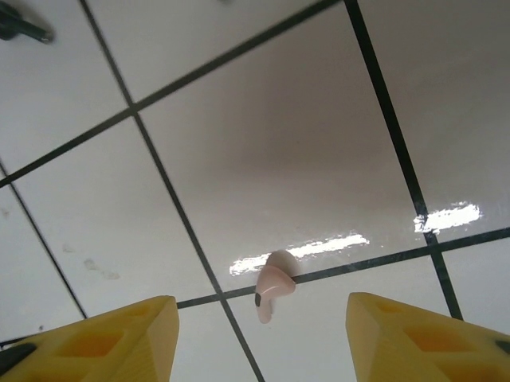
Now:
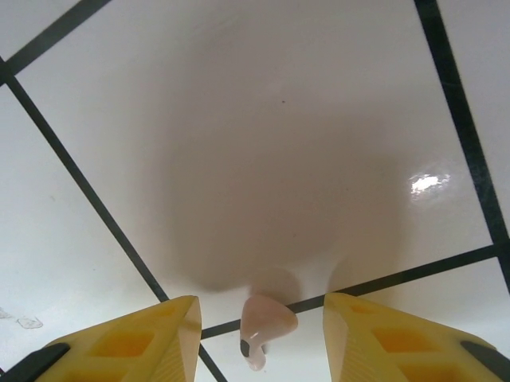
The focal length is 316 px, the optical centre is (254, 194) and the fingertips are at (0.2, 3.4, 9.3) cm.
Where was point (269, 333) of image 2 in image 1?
[276, 291]
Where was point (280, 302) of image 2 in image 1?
[285, 272]
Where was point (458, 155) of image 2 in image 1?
[402, 181]
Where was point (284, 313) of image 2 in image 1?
[287, 278]
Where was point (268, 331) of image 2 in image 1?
[275, 290]
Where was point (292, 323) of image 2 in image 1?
[291, 286]
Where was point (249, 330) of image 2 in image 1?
[262, 287]
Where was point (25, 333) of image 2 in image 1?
[106, 282]
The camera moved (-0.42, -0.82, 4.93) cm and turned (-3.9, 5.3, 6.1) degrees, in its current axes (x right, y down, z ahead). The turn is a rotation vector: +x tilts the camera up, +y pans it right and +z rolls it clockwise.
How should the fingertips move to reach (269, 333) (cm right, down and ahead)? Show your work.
Match in image 1: (276, 291)
Lens distortion: small
With the camera's turn undone = (276, 291) rotated by (3.9, -5.3, -6.1) degrees = (255, 266)
Shift in y = 266 - 333 = -67 px
Pixels from centre = 266 - 194 = 72 px
Depth = (focal length * move down - pixels from centre * move ahead) / shift = (316 * (-0.82) - 72 * 4.93) / (-67) = (-259.12 - 354.96) / (-67) = -614.08 / (-67) = 9.2 cm
Right of the camera = (x - centre x) * depth / focal length = (269 - 254) * 9.2 / 316 = 0.4 cm
Down from the camera = (y - centre y) * depth / focal length = (333 - 194) * 9.2 / 316 = 4.0 cm
Offset = (right, down, depth) - fingertips = (0.4, 4.0, 9.2) - (0.2, 3.4, 9.3) = (0.2, 0.6, -0.1) cm
Would the fingertips close on that exact spot? yes
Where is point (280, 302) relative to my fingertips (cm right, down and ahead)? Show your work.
Match in image 1: (285, 272)
Lens distortion: small
With the camera's turn undone = (285, 272) rotated by (3.9, -5.3, -6.1) degrees = (262, 247)
Shift in y = 247 - 302 = -55 px
Pixels from centre = 247 - 194 = 53 px
Depth = (focal length * move down - pixels from centre * move ahead) / shift = (316 * (-0.82) - 53 * 4.93) / (-55) = (-259.12 - 261.29) / (-55) = -520.41 / (-55) = 9.5 cm
Right of the camera = (x - centre x) * depth / focal length = (280 - 254) * 9.5 / 316 = 0.8 cm
Down from the camera = (y - centre y) * depth / focal length = (302 - 194) * 9.5 / 316 = 3.2 cm
Offset = (right, down, depth) - fingertips = (0.8, 3.2, 9.5) - (0.2, 3.4, 9.3) = (0.6, -0.2, 0.2) cm
Would the fingertips close on that exact spot? yes
